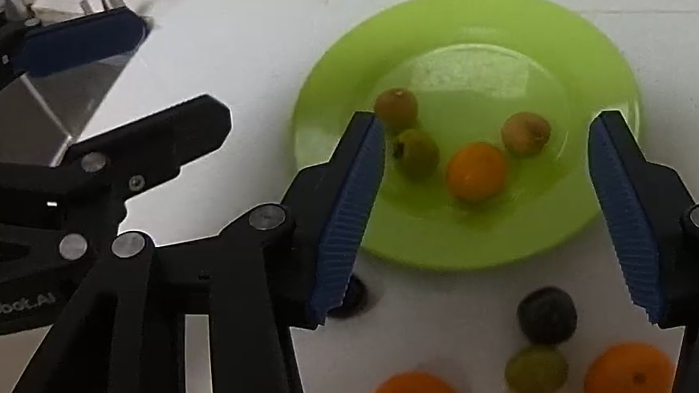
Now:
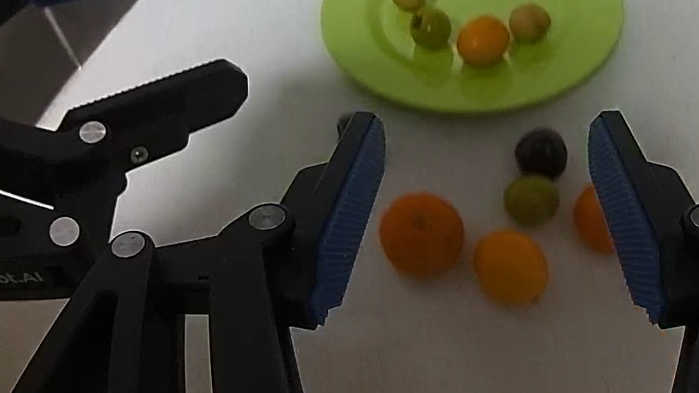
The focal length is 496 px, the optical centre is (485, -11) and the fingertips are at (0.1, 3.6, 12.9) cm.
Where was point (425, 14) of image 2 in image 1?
[409, 139]
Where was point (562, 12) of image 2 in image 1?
[568, 116]
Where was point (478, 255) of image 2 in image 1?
out of view
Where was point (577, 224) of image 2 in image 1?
out of view
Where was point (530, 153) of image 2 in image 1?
[535, 318]
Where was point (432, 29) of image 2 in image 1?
[417, 155]
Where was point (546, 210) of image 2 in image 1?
[553, 385]
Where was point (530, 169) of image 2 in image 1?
[536, 338]
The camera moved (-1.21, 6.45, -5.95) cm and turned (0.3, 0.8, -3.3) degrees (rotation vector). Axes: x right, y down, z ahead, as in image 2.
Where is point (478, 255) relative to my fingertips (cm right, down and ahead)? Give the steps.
Same point in image 1: out of view, so can't triangulate
Depth by eye ≈ 19.6 cm
Right of the camera ≈ -0.3 cm
Down from the camera ≈ 11.7 cm
From the fingertips = (right, down, depth) − fingertips = (-0.3, 11.7, 19.6) − (0.1, 3.6, 12.9) = (-0.4, 8.1, 6.7) cm
Between the fingers? no
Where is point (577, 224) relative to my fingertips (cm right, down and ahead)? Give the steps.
Same point in image 1: out of view, so can't triangulate
Depth by eye ≈ 21.3 cm
Right of the camera ≈ 4.3 cm
Down from the camera ≈ 11.2 cm
From the fingertips = (right, down, depth) − fingertips = (4.3, 11.2, 21.3) − (0.1, 3.6, 12.9) = (4.2, 7.6, 8.4) cm
Between the fingers? no
